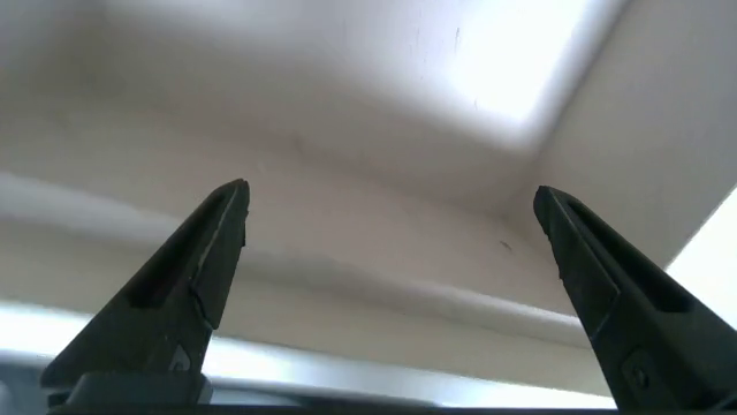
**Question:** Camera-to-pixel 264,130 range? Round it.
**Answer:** 26 cm

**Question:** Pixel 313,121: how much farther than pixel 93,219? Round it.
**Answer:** 13 cm

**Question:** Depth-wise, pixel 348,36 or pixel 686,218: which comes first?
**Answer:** pixel 686,218

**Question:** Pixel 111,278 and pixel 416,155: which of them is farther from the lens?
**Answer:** pixel 416,155

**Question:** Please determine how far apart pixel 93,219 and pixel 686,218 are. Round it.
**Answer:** 27 cm

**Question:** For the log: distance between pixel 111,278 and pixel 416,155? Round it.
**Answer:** 21 cm

